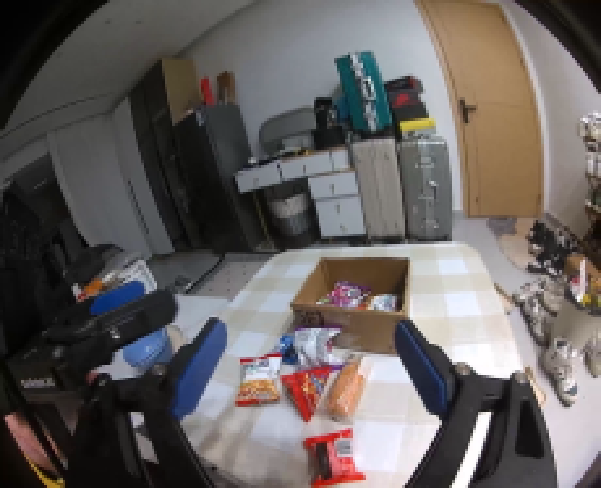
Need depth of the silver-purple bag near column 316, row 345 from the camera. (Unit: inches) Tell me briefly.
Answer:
Close to 15.2 in.
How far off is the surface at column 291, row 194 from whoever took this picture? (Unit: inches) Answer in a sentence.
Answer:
I'd estimate 86.9 in.
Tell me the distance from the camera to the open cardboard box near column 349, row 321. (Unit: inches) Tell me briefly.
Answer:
Roughly 15.3 in from the viewpoint.
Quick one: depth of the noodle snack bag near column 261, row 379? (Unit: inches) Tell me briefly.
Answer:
14.1 in.
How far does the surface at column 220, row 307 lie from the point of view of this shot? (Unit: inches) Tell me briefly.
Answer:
Looks like 36.6 in.
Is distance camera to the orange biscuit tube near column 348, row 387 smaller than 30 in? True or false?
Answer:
True
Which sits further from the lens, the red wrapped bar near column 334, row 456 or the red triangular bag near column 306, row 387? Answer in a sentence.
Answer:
It's the red triangular bag.
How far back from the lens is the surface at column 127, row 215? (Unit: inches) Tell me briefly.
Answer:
Roughly 110.0 in.
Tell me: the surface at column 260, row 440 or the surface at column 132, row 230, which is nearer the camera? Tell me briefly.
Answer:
The surface at column 260, row 440.
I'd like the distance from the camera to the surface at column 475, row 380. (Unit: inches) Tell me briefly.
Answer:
About 2.5 in from the camera.
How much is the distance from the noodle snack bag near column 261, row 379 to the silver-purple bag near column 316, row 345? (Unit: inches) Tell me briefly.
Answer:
Estimated: 4.5 in.
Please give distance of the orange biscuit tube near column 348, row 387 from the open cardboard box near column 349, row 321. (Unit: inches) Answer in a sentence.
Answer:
It comes to 4.5 in.
